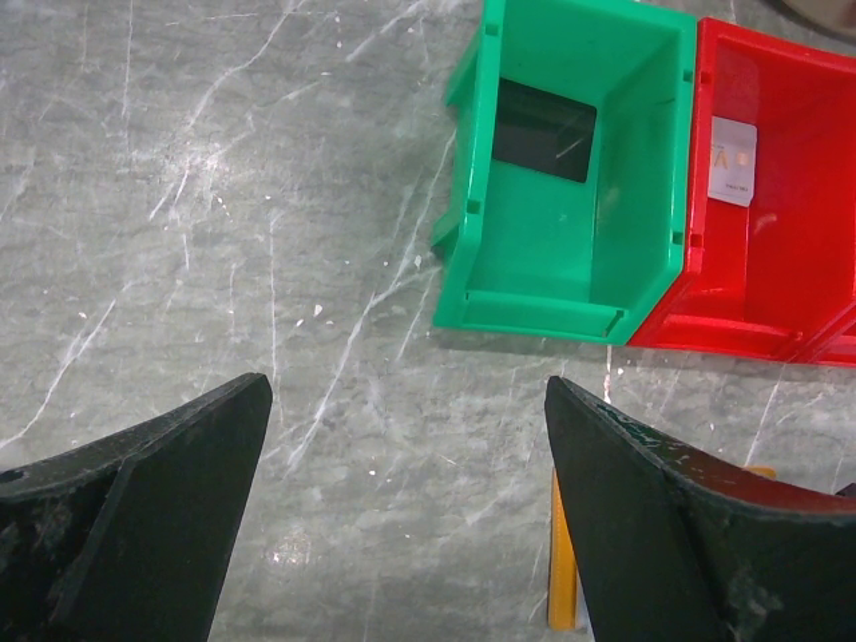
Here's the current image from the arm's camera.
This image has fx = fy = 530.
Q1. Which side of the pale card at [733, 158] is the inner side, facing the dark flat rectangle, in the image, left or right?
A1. Left

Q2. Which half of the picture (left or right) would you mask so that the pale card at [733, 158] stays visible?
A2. Left

